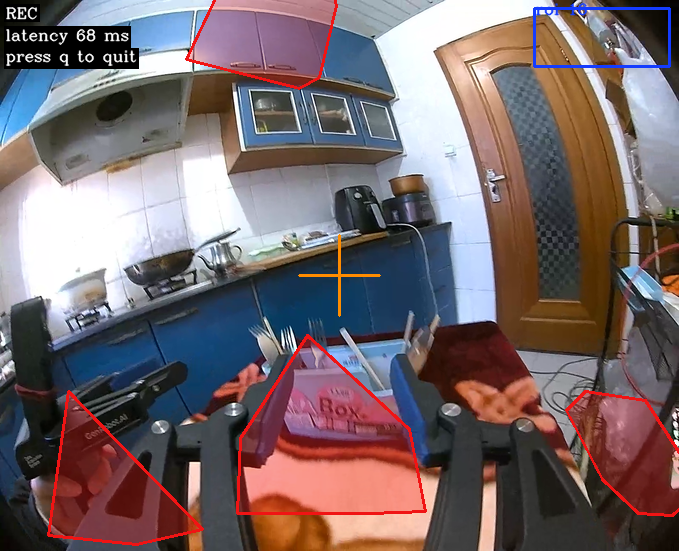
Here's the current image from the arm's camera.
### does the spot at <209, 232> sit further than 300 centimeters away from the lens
nope

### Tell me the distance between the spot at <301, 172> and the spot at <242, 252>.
63.3 centimeters

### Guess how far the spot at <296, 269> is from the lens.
94.2 centimeters

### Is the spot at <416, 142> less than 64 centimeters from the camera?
nope

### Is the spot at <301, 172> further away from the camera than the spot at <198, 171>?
yep

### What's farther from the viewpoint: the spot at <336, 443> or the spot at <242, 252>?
the spot at <242, 252>

